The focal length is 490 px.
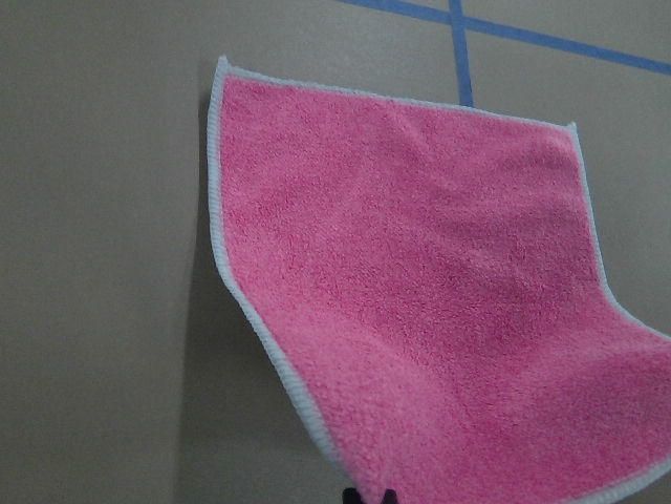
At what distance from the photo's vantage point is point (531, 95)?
33.1cm

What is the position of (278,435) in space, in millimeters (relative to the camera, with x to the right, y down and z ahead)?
(-27, 85, 228)

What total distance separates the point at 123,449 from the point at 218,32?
213mm

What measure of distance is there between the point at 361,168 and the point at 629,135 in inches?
8.76

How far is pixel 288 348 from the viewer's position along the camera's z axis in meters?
0.18

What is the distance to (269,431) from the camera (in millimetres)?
227

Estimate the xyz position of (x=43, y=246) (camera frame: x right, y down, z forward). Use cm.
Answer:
(-12.8, -0.3, 21.3)

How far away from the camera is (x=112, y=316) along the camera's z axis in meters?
0.22

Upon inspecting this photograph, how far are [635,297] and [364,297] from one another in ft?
0.66

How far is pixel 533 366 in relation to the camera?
27.0 centimetres

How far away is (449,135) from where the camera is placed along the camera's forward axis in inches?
11.62

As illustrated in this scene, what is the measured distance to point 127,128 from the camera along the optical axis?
0.24 meters

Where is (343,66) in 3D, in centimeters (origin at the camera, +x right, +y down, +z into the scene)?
(0.5, -11.0, 28.6)

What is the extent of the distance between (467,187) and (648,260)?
153 millimetres

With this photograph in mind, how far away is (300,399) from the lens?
16.0cm

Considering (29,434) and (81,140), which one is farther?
(81,140)

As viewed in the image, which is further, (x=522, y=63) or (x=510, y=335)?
(x=522, y=63)

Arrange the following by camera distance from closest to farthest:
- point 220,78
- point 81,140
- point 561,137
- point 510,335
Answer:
point 81,140 < point 220,78 < point 510,335 < point 561,137

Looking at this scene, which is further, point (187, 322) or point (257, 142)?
point (257, 142)

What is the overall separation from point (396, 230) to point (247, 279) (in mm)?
87

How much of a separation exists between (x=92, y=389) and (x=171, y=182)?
10.0 centimetres

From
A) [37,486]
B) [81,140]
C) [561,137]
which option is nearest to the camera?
[37,486]

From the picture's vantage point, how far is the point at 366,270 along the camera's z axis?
10.14 inches
